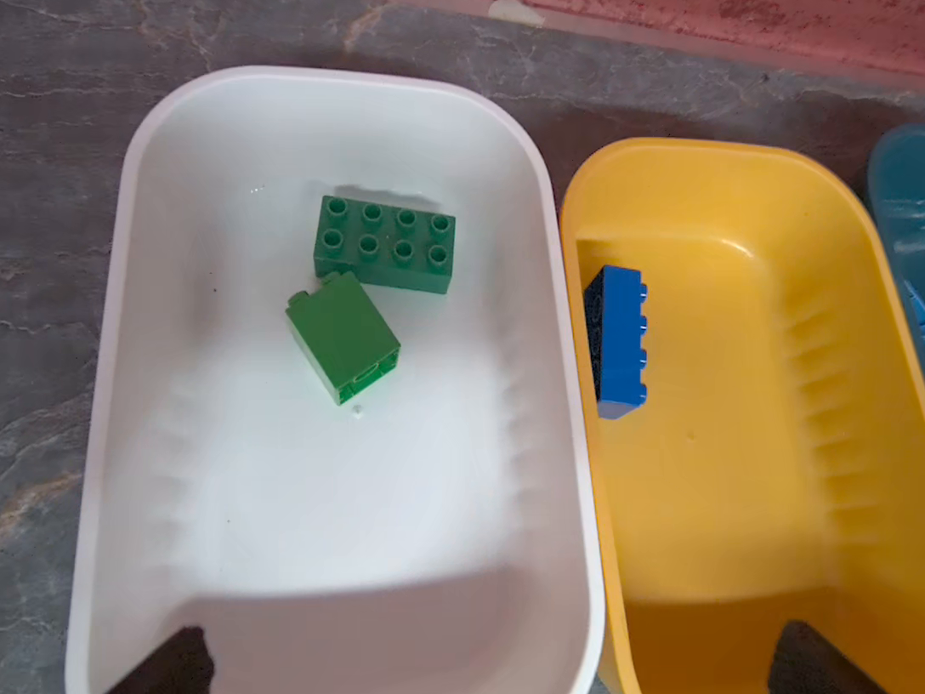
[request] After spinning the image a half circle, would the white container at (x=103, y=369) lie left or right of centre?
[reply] Right
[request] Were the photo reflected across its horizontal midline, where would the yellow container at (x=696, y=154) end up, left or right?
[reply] Right
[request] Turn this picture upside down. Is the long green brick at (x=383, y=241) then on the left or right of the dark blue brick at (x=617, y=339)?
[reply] Right
